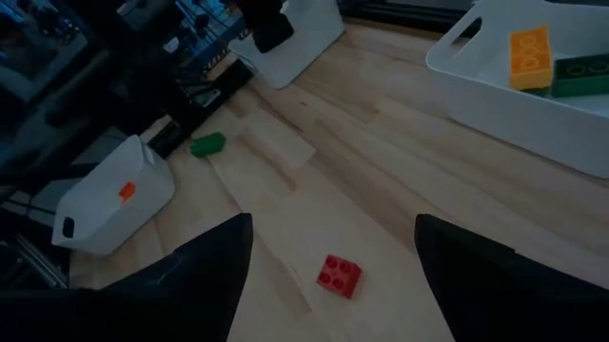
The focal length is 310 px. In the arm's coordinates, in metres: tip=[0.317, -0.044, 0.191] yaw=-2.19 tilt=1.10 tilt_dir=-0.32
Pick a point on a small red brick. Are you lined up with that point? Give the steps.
Small red brick: at (339, 275)
Where the gripper would land if lowered straight down: (445, 330)
Gap right in the image ≈ -0.082 m
Gap up in the image ≈ 0.052 m
Image right, in the arm's axes = (cos(yaw), sin(yaw)) = (cos(-2.19), sin(-2.19)) = (-0.580, -0.814)
Image up, in the arm's axes = (-sin(yaw), cos(yaw)) = (0.814, -0.580)
Move = gap right × image right + gap up × image up = -0.082 × (-0.580, -0.814) + 0.052 × (0.814, -0.580) = (0.090, 0.037) m
Goal = tip + move = (0.317, -0.044) + (0.090, 0.037) = (0.407, -0.007) m
Length of the move = √(0.090² + 0.037²) = 0.097 m
Lined up (within 0.02 m)? 0.097 ≥ 0.02, so no
